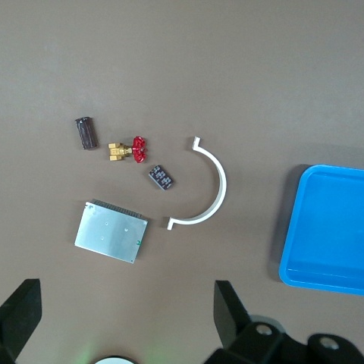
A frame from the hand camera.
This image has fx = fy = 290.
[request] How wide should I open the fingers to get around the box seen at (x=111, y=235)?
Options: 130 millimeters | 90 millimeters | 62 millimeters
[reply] 130 millimeters
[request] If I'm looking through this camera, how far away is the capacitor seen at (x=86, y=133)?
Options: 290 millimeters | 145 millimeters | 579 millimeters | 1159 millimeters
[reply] 579 millimeters
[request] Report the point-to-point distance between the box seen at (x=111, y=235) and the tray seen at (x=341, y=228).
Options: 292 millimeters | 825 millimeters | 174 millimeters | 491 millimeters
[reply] 491 millimeters
